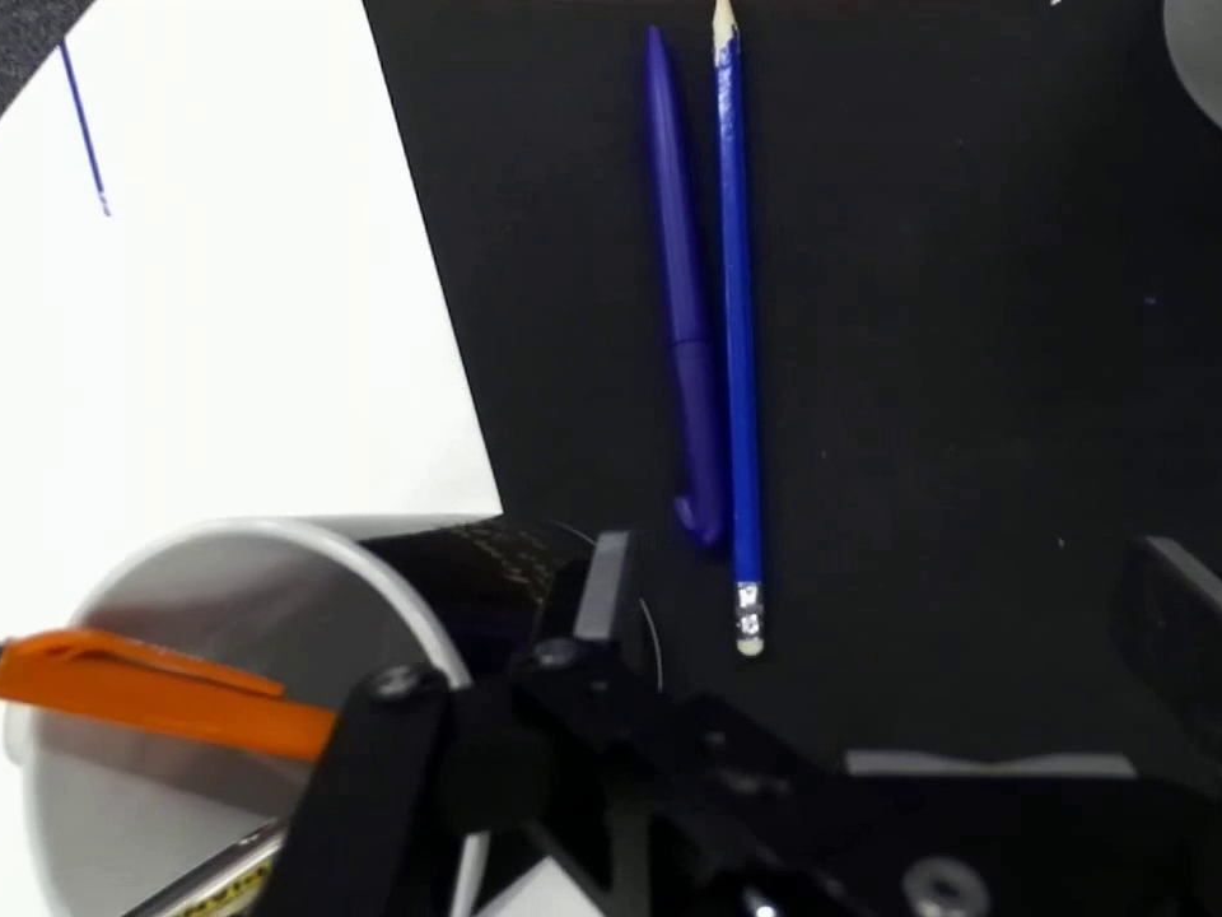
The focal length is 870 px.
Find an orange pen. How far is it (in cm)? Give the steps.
Location: (168, 693)
Edges: (106, 723), (125, 636)
Span in the image = sqrt((125 - 106)^2 + (723 - 636)^2) = 89 px
Actual span ≈ 1.5 cm
Distance = focal length * actual span / span in the image = 870 * 1.5 / 89 = 14.7 cm
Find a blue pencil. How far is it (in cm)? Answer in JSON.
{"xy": [737, 331], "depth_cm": 22.6}
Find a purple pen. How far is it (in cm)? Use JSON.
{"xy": [685, 293], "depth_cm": 22.7}
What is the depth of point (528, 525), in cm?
21.7
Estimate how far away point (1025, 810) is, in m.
0.084
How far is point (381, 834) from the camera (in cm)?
8.2
